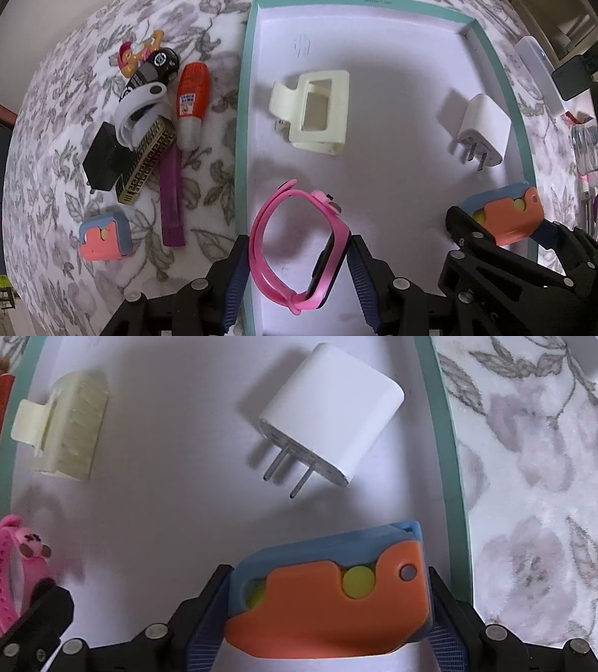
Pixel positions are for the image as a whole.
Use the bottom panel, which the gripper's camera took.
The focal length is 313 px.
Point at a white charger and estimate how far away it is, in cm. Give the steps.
Position in the image: (332, 420)
Opposite edges: (276, 394), (365, 453)
Size in the image = √((365 - 276)² + (453 - 394)²) = 107 px
Real size ≈ 4.0 cm
Depth = focal length · real size / size in the image = 313 · 4.0 / 107 = 11.7 cm
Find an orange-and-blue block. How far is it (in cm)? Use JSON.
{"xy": [332, 602], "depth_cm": 8.7}
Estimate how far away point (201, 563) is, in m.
0.126
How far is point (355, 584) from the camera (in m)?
0.088
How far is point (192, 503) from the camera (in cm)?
13.0
